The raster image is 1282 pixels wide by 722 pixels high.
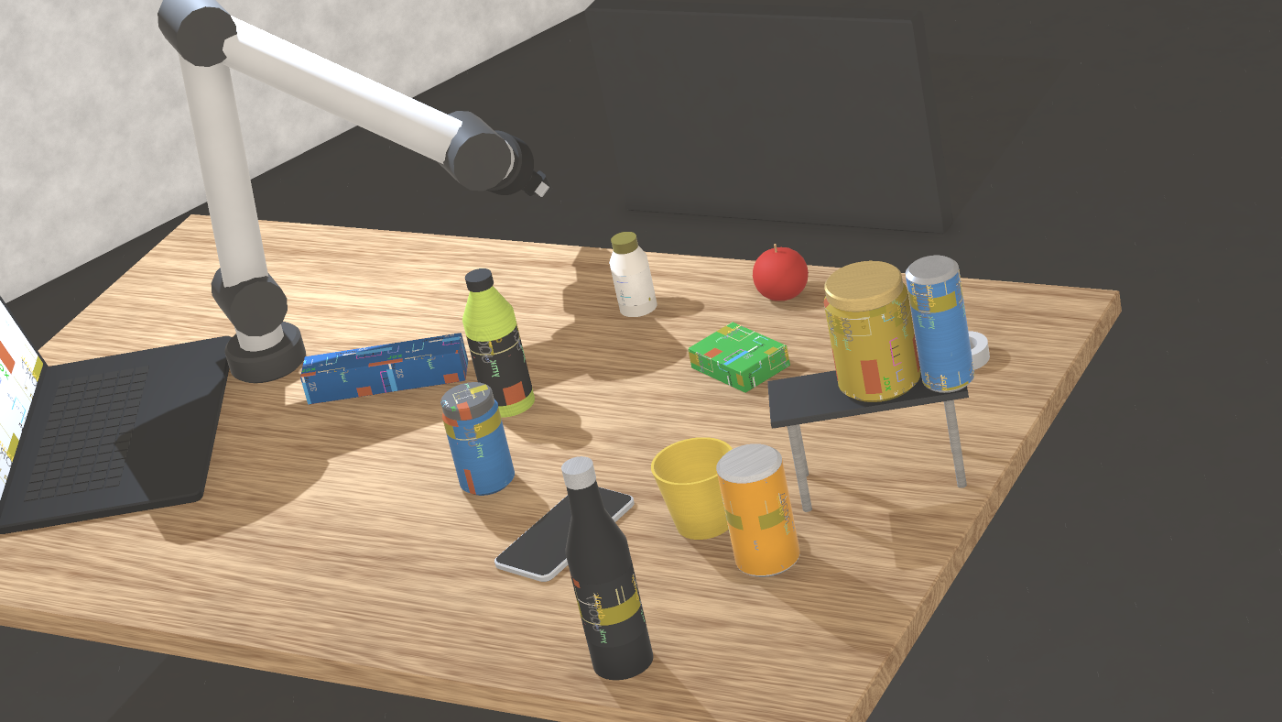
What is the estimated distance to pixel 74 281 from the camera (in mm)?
5827

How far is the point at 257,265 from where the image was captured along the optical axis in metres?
3.370

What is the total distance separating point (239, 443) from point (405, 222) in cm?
249.9

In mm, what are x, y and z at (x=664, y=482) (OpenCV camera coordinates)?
(24, 123, 2932)

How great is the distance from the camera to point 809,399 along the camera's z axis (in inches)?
115.82

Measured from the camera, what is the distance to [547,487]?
10.199 feet

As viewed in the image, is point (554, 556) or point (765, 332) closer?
point (554, 556)

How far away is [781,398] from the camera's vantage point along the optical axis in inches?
116.28

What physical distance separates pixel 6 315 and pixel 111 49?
2.393m

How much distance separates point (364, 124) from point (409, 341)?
26.6 cm

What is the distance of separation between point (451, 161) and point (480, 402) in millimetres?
336

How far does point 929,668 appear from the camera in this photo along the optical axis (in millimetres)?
4234

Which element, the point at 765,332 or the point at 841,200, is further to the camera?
the point at 841,200

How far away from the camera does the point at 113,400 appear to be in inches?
134.79

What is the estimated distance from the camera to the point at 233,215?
332.8cm

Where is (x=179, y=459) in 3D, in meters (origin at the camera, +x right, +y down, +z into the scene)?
(-0.525, 0.112, 3.281)

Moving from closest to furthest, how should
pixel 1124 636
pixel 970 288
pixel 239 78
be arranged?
pixel 970 288 < pixel 1124 636 < pixel 239 78
